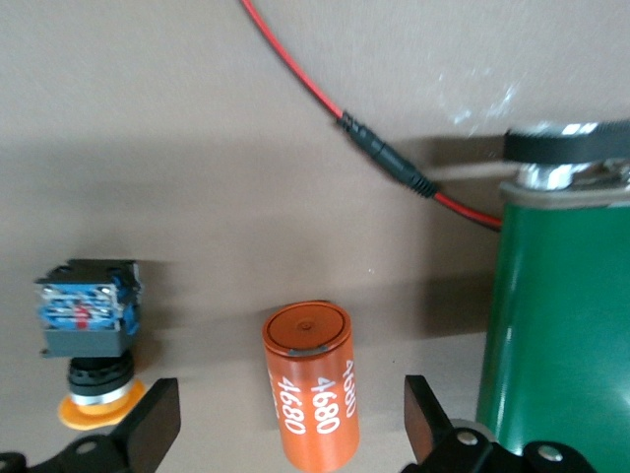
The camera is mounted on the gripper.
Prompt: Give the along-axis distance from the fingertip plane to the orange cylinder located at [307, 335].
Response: Close to 0.024 metres.

